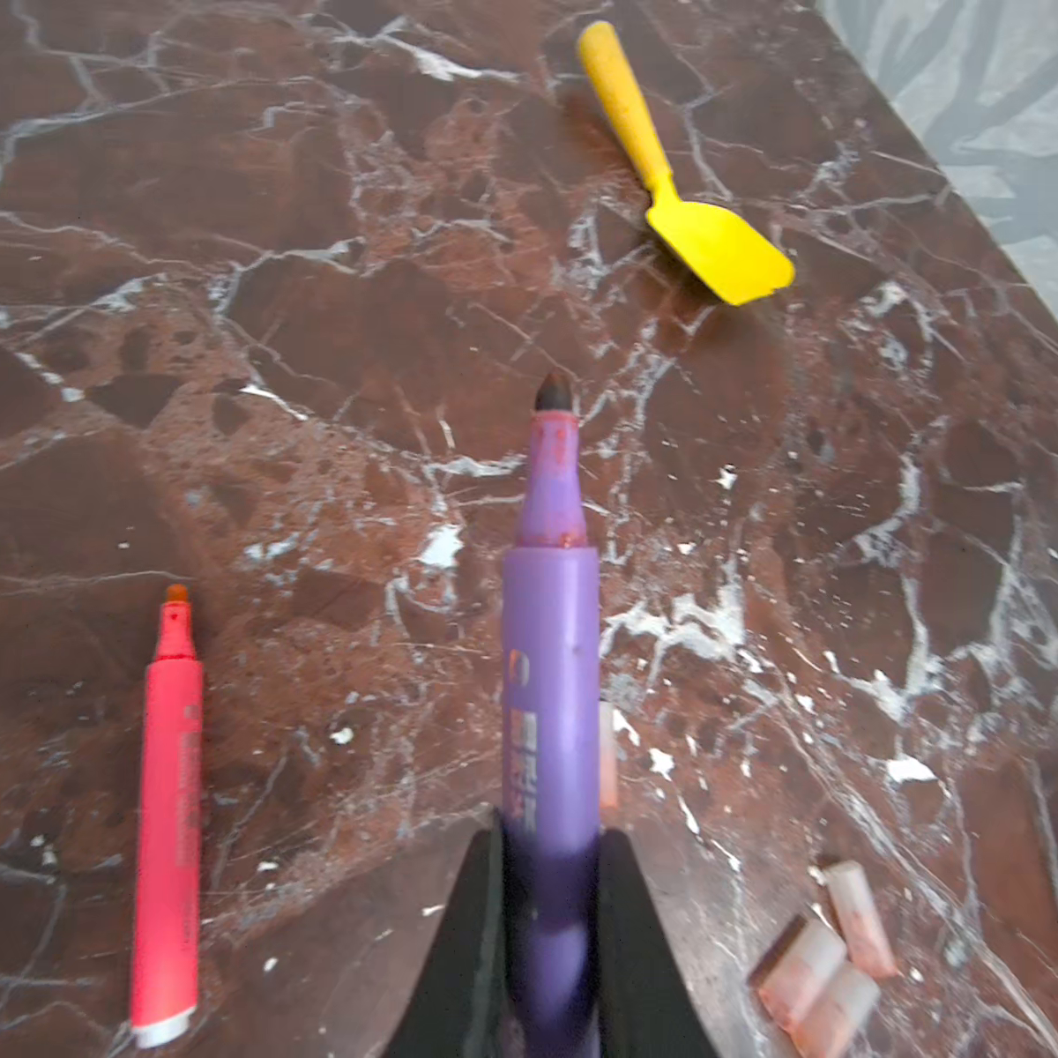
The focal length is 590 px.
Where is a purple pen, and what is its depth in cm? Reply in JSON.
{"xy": [549, 626], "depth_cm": 7.9}
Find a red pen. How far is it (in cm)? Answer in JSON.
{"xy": [167, 868], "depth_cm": 17.4}
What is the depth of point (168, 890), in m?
0.17
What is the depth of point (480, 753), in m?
0.23
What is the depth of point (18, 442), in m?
0.21
